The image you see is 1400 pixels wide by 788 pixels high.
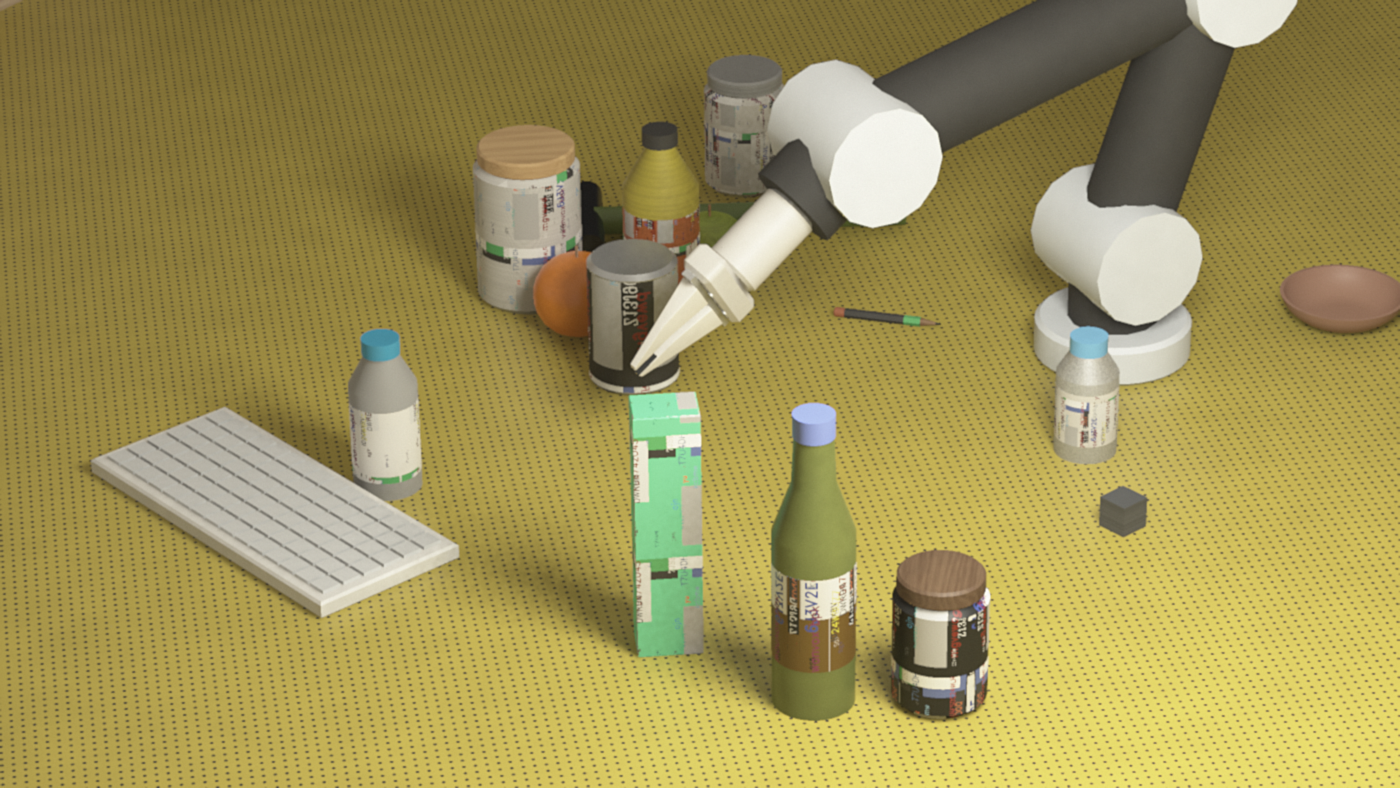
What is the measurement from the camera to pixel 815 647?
2.818 m

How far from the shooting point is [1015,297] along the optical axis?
3429mm

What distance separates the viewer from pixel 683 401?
9.361 ft

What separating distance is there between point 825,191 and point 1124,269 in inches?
11.07

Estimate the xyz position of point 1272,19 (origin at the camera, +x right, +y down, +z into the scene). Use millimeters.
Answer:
(455, -297, 3195)

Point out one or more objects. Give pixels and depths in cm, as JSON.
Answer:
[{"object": "box", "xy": [666, 523], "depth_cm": 287.3}]

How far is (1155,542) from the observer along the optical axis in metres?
3.061

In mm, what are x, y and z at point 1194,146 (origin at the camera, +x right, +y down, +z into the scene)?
(398, -199, 3240)

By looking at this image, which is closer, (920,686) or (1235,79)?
(920,686)

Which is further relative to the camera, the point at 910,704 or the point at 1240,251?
the point at 1240,251

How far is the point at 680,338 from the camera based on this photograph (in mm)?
3140

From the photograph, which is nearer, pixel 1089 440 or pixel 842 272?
pixel 1089 440

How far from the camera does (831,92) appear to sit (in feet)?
10.264

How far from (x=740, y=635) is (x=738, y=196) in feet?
2.453

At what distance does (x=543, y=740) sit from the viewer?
9.281 feet

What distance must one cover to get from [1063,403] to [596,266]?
1.294 feet

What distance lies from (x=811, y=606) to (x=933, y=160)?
474 millimetres

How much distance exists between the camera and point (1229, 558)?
3039mm
